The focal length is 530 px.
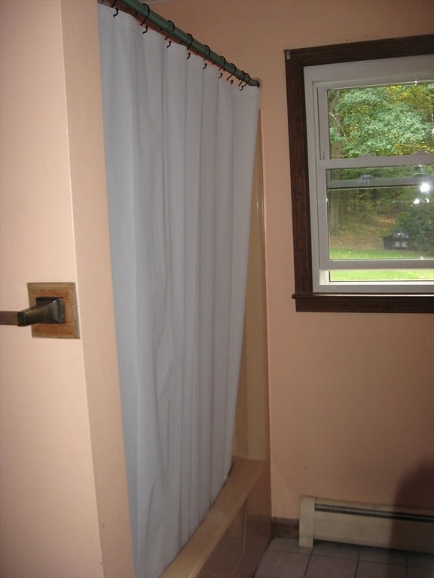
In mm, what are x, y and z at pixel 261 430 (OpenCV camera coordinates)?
(194, 614, 2275)

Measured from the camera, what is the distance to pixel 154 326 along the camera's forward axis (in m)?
1.38

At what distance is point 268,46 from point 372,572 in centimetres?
214

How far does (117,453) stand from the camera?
115 centimetres

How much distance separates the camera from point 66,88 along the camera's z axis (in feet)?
3.23

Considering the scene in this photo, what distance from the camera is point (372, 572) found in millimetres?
2049

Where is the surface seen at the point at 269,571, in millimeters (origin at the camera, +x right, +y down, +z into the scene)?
(208, 1122, 2086)

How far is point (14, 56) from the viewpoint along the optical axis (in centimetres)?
101

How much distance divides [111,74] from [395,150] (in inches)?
52.0

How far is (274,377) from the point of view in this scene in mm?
2312

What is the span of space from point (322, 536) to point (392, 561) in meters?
0.29

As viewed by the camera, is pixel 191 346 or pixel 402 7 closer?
pixel 191 346

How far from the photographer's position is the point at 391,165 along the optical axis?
83.3 inches

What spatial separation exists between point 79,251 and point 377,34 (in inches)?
64.7

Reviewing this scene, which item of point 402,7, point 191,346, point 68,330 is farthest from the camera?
point 402,7

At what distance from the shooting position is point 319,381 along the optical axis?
2.26m

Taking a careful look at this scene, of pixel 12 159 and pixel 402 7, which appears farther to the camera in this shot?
pixel 402 7

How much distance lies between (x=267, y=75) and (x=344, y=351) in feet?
3.91

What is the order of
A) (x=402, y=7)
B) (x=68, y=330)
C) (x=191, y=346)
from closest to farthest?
(x=68, y=330)
(x=191, y=346)
(x=402, y=7)

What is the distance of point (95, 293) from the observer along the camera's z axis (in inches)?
42.3

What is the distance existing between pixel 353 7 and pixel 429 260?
1.04m

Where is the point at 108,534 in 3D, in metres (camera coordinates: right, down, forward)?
(-0.23, 0.51, 1.10)

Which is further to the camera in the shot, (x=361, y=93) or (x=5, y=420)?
(x=361, y=93)
